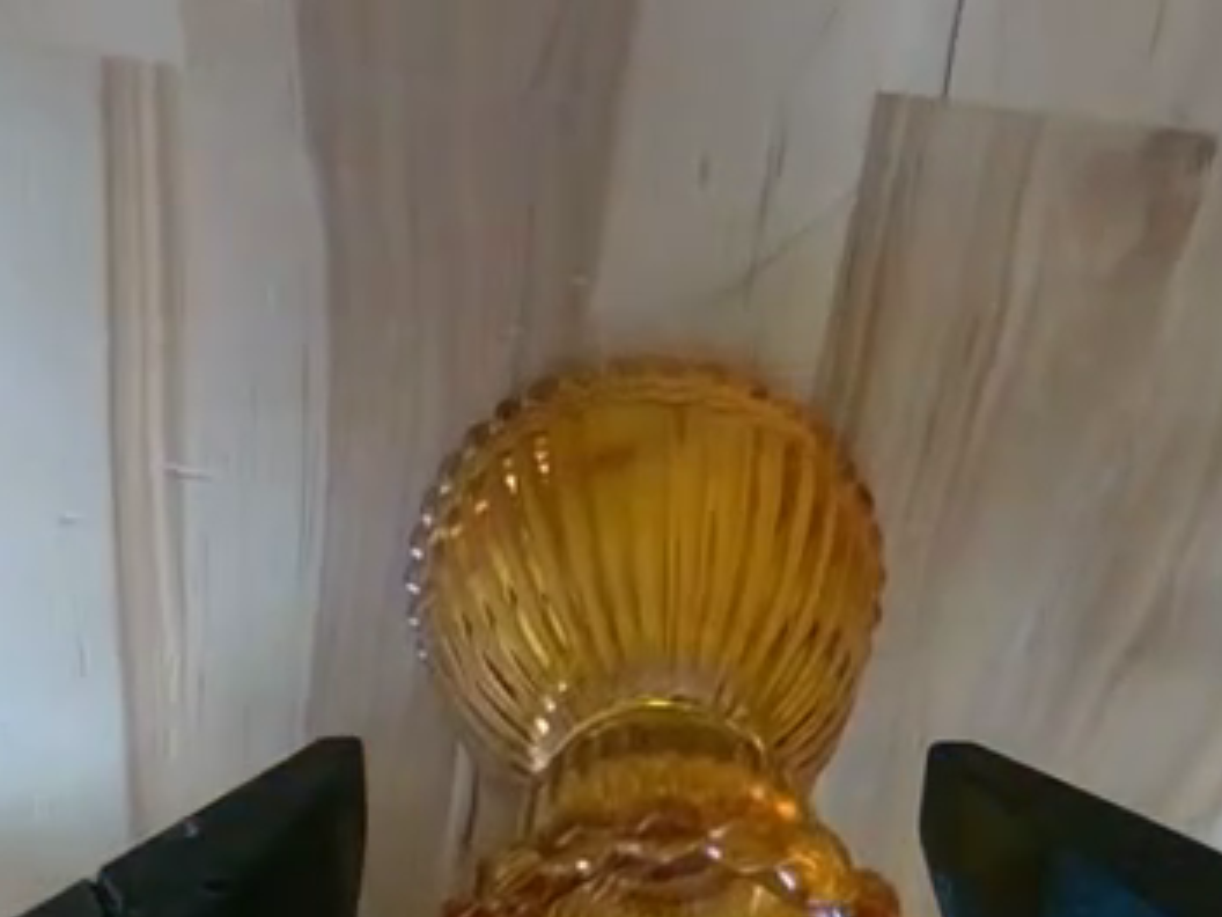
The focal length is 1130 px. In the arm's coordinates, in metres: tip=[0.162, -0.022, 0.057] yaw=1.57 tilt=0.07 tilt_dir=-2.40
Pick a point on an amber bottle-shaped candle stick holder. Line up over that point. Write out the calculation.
Amber bottle-shaped candle stick holder: at (643, 609)
Spot straight below the gripper: (650, 813)
Offset right in the image ≈ 0.000 m
Offset up in the image ≈ 0.013 m
Image right, in the arm's axes = (cos(yaw), sin(yaw)) = (cos(1.57), sin(1.57)) = (0.001, 1.000)
Image up, in the arm's axes = (-sin(yaw), cos(yaw)) = (-1.000, 0.001)
Move = offset right × image right + offset up × image up = 0.000 × (0.001, 1.000) + 0.013 × (-1.000, 0.001) = (-0.013, 0.000) m
Goal = tip + move = (0.162, -0.022) + (-0.013, 0.000) = (0.149, -0.022) m
Length of the move = √((-0.013)² + 0.000²) = 0.013 m
Lined up before moving (within 0.02 m)? 0.013 < 0.02, so yes
